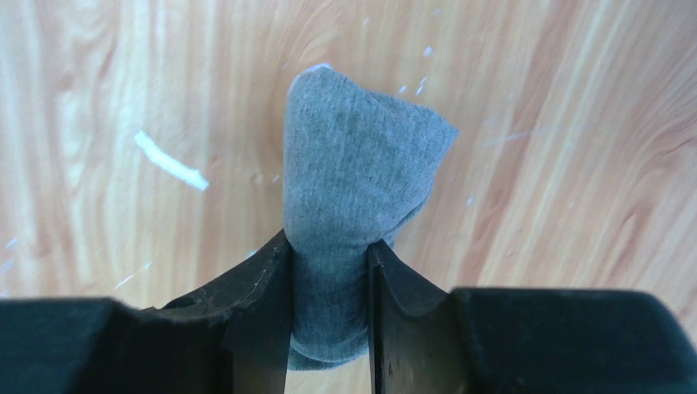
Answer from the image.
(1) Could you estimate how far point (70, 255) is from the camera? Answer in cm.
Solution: Maybe 15.6 cm.
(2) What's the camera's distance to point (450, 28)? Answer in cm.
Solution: About 14.4 cm from the camera.
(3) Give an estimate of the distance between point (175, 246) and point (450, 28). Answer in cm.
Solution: approx 15.4 cm
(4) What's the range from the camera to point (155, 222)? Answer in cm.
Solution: Estimated at 15.6 cm.
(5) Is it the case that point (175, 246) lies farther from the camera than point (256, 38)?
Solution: yes
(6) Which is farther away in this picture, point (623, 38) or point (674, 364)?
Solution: I think point (623, 38).
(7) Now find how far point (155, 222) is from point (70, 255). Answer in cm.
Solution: About 4.1 cm.
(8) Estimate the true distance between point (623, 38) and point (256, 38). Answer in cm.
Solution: Looks like 16.2 cm.
